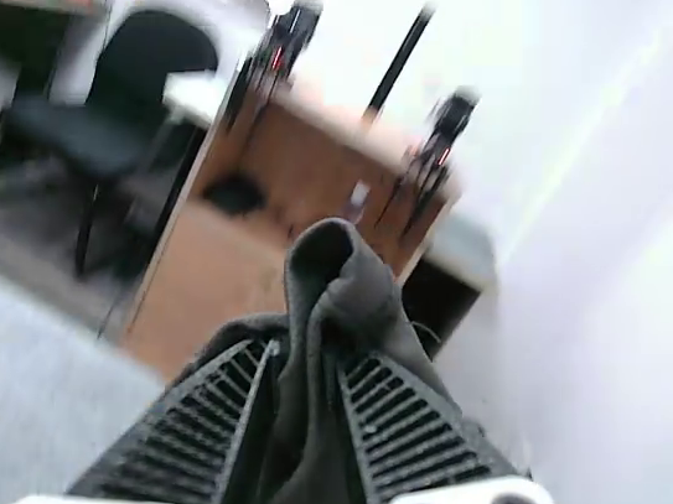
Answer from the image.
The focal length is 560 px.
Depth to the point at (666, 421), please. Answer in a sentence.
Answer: The camera's distance to the point at (666, 421) comes out to 935 mm.
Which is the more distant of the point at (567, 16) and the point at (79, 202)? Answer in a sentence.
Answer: Comparing how far the point at (567, 16) and the point at (79, 202) are from the camera, the farther is the point at (79, 202).
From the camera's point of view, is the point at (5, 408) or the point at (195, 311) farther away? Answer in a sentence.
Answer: Measured from the camera, the farther of the point at (195, 311) and the point at (5, 408) is the point at (195, 311).
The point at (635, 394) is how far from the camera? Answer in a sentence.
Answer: From the viewpoint of this photo, the point at (635, 394) is 1022 mm away.
